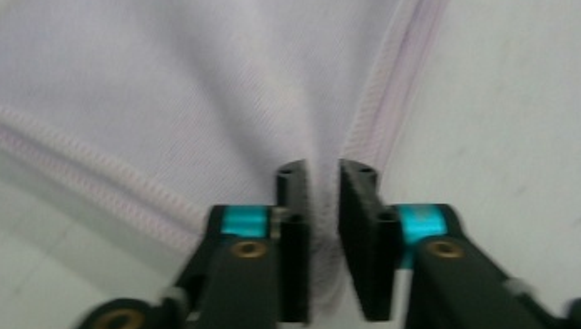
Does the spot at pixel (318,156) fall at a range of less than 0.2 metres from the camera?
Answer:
Yes.
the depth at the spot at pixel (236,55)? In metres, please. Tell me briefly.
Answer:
Depth: 0.131 metres.
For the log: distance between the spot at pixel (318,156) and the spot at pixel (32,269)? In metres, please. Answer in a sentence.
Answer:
They're about 0.116 metres apart.
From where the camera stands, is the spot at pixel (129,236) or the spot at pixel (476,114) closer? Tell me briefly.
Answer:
the spot at pixel (129,236)
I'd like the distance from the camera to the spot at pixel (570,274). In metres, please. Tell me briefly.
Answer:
0.128 metres or so.
